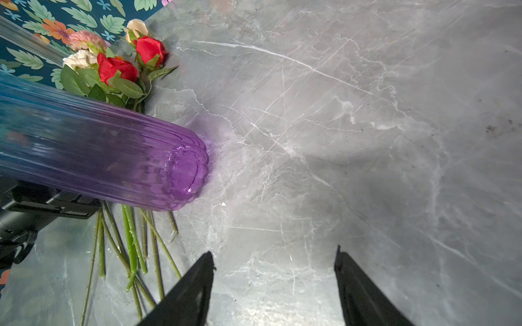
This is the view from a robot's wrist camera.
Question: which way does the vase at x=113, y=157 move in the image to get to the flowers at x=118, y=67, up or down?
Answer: Up.

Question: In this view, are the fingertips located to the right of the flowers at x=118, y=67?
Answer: Yes.

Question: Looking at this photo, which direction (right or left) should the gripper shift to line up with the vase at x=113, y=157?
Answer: Left.

